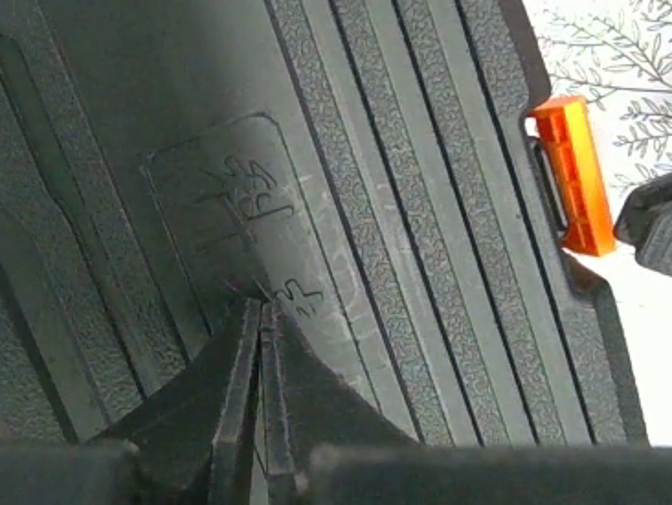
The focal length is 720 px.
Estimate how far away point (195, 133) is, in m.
0.141
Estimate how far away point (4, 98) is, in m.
0.135
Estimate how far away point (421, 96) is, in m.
0.146
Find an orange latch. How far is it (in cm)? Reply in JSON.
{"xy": [562, 123], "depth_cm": 15.5}
